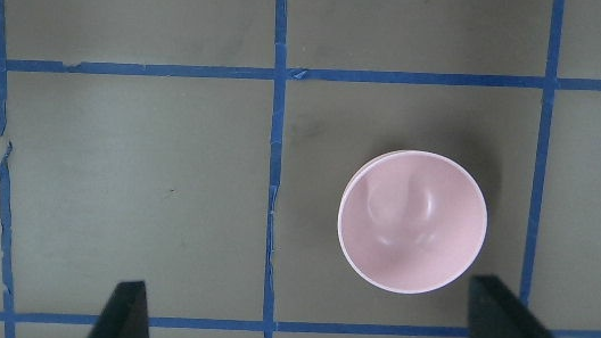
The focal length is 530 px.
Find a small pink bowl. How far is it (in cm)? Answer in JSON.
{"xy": [413, 215], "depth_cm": 47.5}
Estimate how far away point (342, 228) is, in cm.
42.5
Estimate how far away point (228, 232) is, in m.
0.481
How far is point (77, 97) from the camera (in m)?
0.463
